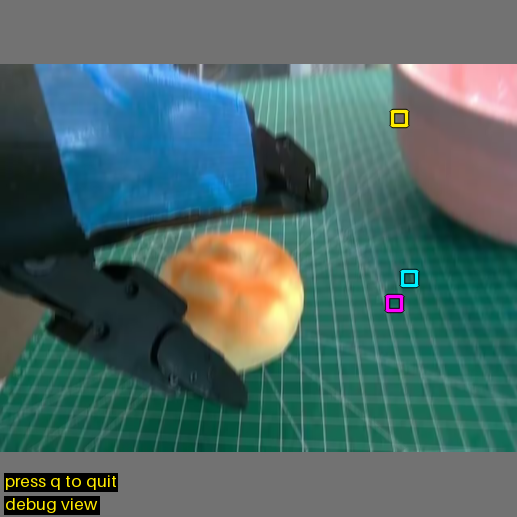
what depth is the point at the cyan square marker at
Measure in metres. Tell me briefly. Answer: Estimated at 0.18 metres.
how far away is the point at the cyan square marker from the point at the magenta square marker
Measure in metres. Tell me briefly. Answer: About 0.02 metres, straight-line.
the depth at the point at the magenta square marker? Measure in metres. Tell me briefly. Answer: Estimated at 0.17 metres.
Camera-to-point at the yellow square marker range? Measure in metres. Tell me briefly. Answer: It's about 0.17 metres away.
